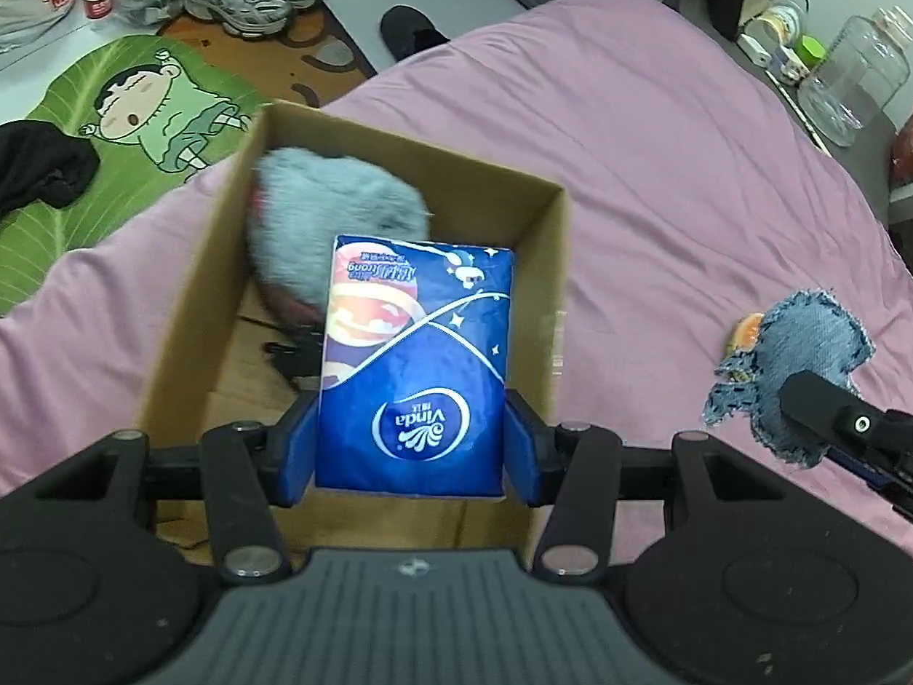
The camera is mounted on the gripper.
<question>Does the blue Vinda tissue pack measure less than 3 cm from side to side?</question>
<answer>no</answer>
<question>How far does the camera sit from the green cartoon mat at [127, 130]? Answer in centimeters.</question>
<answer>I'd estimate 81.4 cm.</answer>
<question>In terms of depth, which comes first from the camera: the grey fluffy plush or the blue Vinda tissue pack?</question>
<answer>The closer one is the blue Vinda tissue pack.</answer>
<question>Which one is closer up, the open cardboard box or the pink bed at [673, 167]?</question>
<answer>Looks like the open cardboard box.</answer>
